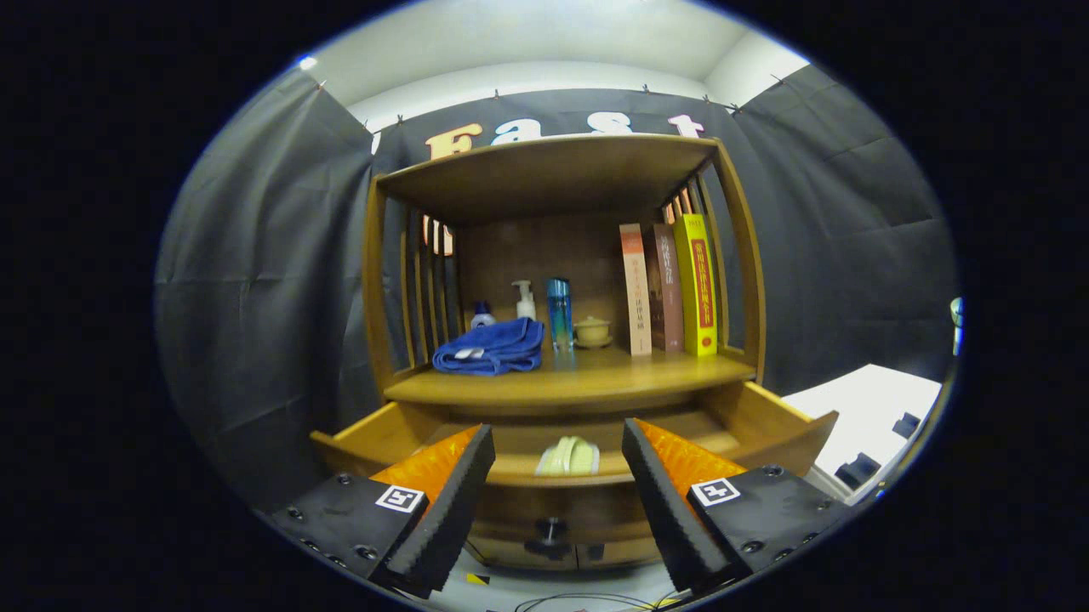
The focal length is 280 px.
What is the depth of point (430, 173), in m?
0.379
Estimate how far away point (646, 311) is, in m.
0.516
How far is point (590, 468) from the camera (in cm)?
30.9
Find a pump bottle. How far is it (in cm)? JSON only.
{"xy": [524, 300], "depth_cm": 68.8}
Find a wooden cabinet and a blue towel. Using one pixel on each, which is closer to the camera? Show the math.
Wooden cabinet: pixel (561, 170), depth ≈ 43.5 cm
Blue towel: pixel (492, 347), depth ≈ 48.2 cm
Comparison: 43.5 < 48.2
Closer to the camera: wooden cabinet
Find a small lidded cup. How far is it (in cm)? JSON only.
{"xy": [591, 331], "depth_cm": 62.4}
